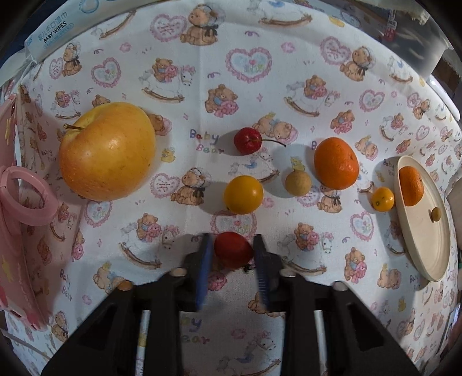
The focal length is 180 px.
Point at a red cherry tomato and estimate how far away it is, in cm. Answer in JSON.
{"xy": [232, 249], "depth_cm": 11.1}
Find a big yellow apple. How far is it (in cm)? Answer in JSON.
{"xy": [107, 151], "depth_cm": 9.3}
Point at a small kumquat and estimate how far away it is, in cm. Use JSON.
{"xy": [383, 198], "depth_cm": 13.5}
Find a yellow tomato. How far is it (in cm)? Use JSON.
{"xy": [243, 194], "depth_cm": 12.7}
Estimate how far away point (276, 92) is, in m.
0.13
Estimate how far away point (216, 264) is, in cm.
12.3
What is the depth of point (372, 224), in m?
0.14
